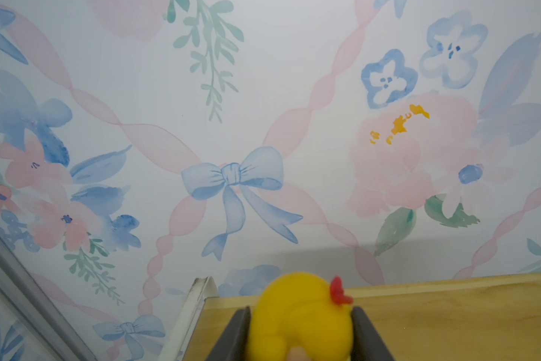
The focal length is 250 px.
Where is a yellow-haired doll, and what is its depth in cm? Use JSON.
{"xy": [299, 345], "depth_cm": 7.3}
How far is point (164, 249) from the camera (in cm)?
39.9
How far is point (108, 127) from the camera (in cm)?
31.8
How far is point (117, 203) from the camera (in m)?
0.36
